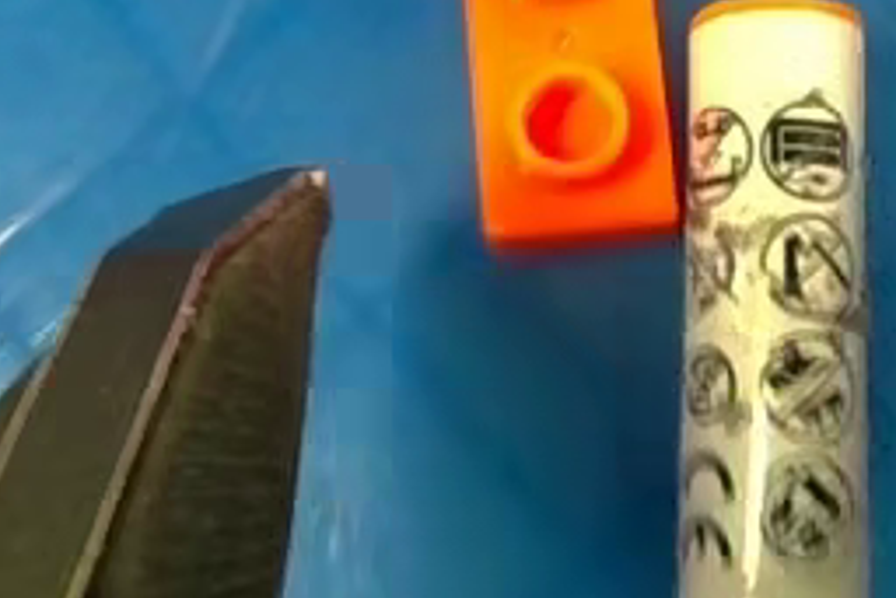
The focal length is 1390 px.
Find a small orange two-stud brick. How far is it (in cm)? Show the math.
Location: (568, 50)
Edge pixels: (469, 65), (661, 45)
Apparent size = sqrt((661 - 469)^2 + (65 - 45)^2) = 193 px
Actual size: about 1.6 cm
Depth = focal length * actual size / apparent size = 1390 * 1.6 / 193 = 11.5 cm
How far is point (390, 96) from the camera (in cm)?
12.6
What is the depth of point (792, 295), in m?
0.11
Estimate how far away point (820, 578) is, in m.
0.10
